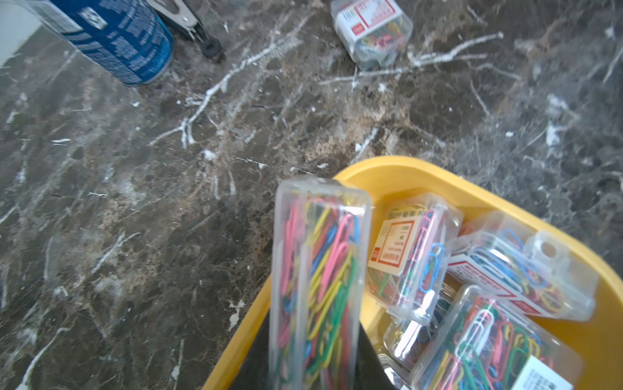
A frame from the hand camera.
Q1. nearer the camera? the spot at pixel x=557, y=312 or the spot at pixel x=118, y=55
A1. The spot at pixel x=557, y=312 is nearer.

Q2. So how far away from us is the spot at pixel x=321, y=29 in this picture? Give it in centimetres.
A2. Looks like 23.6 centimeters.

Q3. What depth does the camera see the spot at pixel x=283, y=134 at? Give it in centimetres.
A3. Maybe 21.6 centimeters.

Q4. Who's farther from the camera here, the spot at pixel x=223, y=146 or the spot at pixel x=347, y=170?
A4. The spot at pixel x=223, y=146 is deeper.

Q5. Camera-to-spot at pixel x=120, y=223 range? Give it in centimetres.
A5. Roughly 22.4 centimeters.

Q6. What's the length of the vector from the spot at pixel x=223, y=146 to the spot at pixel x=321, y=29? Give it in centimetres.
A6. approx 15.9 centimeters

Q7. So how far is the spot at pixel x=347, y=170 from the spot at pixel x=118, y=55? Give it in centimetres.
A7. The distance is about 26.6 centimeters.

